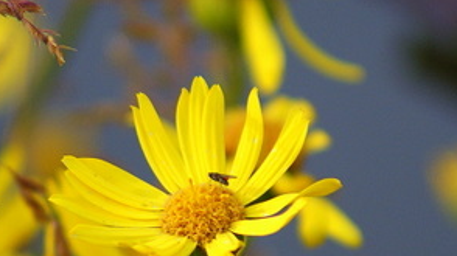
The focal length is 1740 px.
1. Depth reading at the yellow petal located at (247, 145)?
The depth is 16.5 centimetres.
2. What's the camera's distance to the yellow flower located at (191, 183)?
Around 16.5 centimetres.
